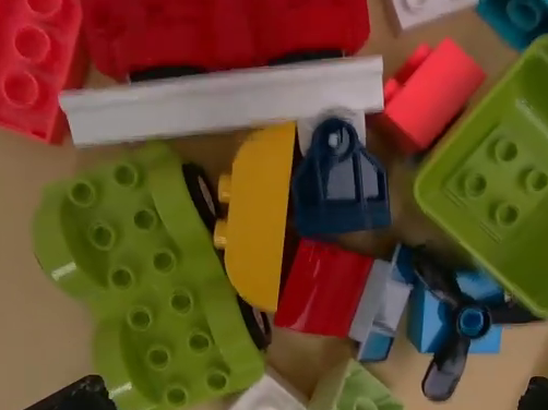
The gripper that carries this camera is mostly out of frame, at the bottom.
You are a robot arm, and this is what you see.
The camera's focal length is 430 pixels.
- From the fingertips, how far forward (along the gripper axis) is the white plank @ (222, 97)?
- 7.0 cm from the fingertips.
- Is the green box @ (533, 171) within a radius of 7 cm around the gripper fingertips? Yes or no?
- No
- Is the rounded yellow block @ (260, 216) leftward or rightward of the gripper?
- left
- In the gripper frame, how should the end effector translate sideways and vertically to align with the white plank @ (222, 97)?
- The gripper should go 2.9 cm to the left and 5.6 cm up.
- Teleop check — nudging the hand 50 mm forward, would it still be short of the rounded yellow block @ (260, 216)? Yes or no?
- Yes
